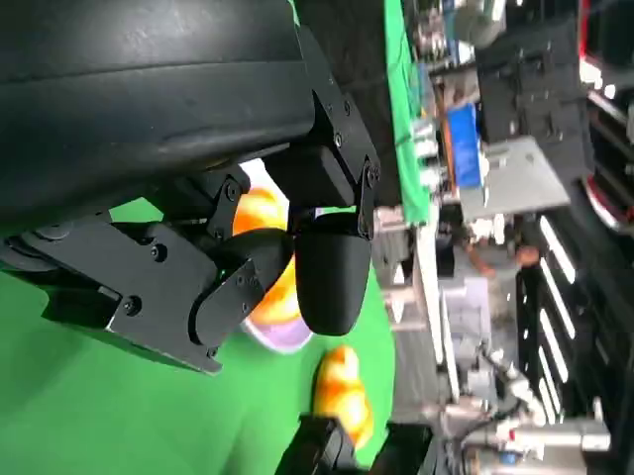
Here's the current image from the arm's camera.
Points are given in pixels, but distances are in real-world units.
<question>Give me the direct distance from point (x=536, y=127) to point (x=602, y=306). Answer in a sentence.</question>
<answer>The distance separating point (x=536, y=127) and point (x=602, y=306) is roughly 3.61 m.</answer>
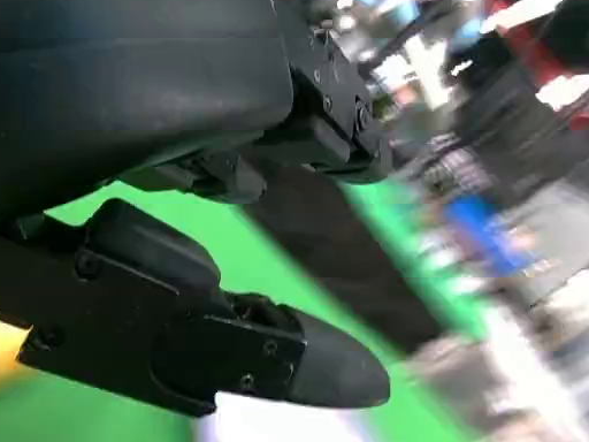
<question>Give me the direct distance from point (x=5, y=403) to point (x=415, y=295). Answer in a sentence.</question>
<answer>The distance separating point (x=5, y=403) and point (x=415, y=295) is roughly 0.97 m.</answer>
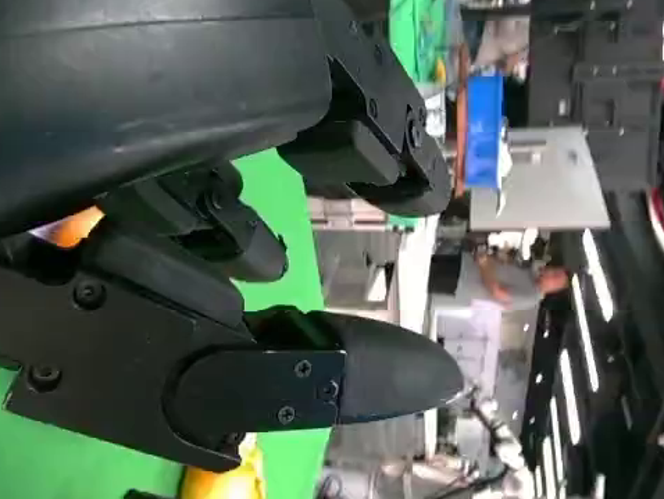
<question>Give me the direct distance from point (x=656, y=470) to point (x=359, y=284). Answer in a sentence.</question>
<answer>The distance separating point (x=656, y=470) and point (x=359, y=284) is roughly 3.88 m.</answer>
